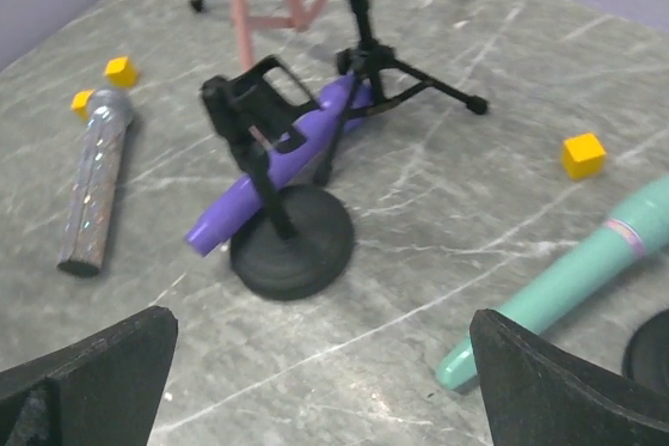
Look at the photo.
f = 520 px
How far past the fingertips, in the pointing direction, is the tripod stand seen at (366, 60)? 34.3 cm
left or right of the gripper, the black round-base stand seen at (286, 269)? left
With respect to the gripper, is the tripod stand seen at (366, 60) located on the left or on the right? right
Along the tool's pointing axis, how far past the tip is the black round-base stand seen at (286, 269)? 19.7 cm
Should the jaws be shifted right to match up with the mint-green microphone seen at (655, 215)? yes
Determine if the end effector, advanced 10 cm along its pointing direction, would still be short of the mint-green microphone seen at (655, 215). yes
